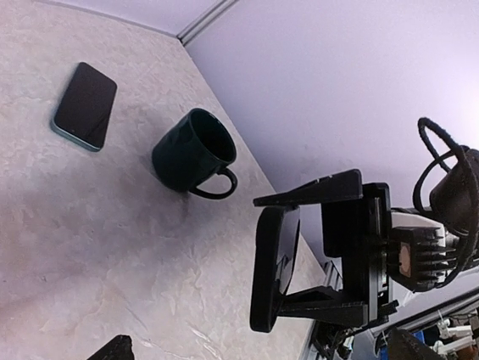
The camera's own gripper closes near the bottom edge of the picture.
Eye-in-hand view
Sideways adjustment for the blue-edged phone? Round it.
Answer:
The arm's lateral step to align the jaws with the blue-edged phone is 21 centimetres left.
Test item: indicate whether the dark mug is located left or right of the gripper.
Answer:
In this image, the dark mug sits on the gripper's left.
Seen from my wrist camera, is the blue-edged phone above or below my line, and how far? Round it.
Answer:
According to the wrist camera, the blue-edged phone sits relative to the claw's center line at 5 centimetres up.
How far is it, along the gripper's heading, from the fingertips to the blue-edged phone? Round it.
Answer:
The approach depth from the fingertips to the blue-edged phone is about 25 centimetres.
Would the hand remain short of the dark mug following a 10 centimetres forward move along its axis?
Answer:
yes
